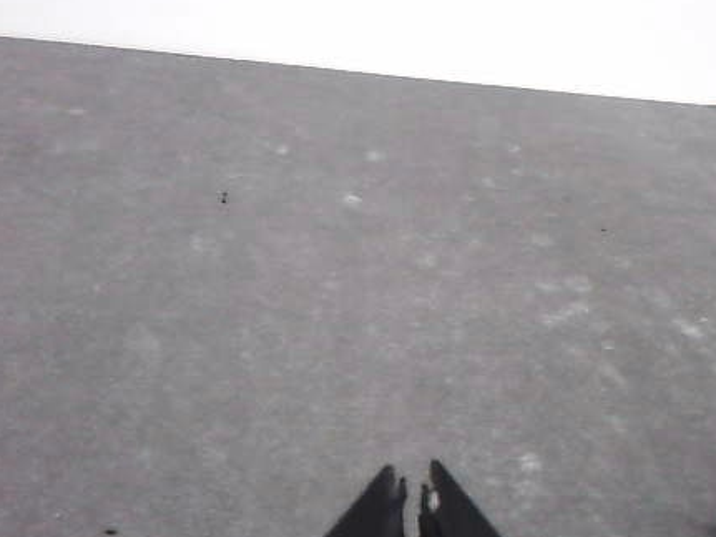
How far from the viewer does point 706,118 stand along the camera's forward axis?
0.71m

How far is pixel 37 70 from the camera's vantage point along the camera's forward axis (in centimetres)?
63.7

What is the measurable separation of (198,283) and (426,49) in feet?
1.41

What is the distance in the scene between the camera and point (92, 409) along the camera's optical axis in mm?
299

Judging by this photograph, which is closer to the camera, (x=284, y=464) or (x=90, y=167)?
(x=284, y=464)

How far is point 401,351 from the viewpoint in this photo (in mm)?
348

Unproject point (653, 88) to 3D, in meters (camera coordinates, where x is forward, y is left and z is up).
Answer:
(0.750, -0.296, 0.180)

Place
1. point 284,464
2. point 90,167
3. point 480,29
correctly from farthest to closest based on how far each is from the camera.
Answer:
1. point 480,29
2. point 90,167
3. point 284,464

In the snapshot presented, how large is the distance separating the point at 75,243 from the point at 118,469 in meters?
0.17

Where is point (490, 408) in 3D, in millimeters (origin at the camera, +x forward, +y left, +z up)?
(317, -57, -60)

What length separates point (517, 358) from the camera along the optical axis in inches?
13.83

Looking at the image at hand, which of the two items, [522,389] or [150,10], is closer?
[522,389]

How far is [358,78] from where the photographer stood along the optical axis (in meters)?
0.72

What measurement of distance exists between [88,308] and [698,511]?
27.5 cm

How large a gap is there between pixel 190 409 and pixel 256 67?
0.48m

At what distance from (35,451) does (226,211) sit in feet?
0.68

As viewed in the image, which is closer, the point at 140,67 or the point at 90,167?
the point at 90,167

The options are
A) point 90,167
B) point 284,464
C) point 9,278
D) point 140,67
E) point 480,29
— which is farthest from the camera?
point 480,29

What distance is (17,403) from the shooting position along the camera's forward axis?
0.30 metres

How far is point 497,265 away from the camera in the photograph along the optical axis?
42.8 cm

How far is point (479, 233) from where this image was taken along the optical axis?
461 millimetres

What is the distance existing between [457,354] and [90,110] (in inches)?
14.26

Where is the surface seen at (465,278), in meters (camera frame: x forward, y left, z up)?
(0.413, -0.060, -0.005)
